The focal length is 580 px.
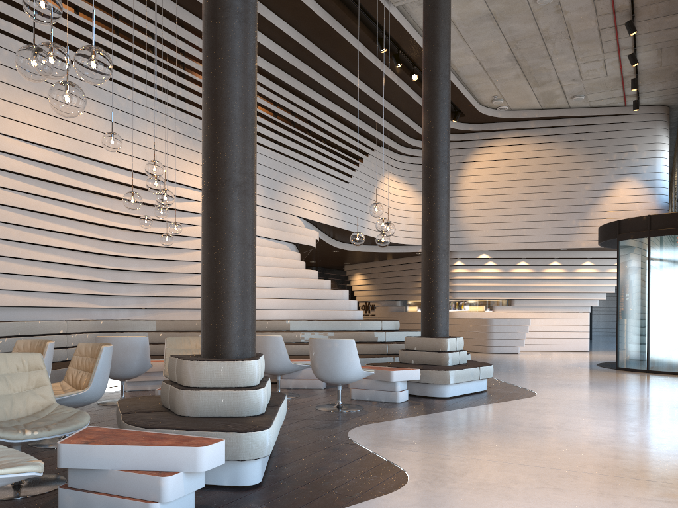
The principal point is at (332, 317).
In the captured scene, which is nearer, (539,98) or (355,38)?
(355,38)

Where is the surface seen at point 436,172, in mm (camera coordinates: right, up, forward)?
(1386, 1915, 7749)

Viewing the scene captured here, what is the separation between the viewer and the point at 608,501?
3170mm

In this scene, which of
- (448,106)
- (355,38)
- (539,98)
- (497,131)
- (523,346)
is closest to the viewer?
(448,106)

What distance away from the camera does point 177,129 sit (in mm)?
8346

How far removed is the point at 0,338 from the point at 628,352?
9931 mm

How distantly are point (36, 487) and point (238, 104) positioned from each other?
2.68 metres

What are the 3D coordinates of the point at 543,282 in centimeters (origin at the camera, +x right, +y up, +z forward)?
(575, 95, 1590)

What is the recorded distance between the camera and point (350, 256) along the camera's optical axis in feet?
56.1

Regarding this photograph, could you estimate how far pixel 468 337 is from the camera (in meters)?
15.9

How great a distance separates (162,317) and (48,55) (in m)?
6.39

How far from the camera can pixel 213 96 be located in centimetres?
389

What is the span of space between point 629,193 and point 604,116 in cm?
201

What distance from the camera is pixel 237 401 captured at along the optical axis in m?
3.67

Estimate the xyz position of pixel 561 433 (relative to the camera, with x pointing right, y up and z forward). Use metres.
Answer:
(1.96, -0.99, 4.97)

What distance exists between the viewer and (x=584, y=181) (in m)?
14.6

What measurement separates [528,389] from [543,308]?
899cm

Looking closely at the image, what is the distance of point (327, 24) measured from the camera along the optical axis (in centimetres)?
957

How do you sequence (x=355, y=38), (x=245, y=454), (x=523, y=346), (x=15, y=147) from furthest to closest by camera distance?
(x=523, y=346), (x=355, y=38), (x=15, y=147), (x=245, y=454)

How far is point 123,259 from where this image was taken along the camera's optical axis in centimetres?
822

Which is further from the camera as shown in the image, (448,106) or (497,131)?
(497,131)

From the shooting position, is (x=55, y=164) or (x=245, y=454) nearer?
(x=245, y=454)

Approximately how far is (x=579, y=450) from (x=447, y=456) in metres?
1.05
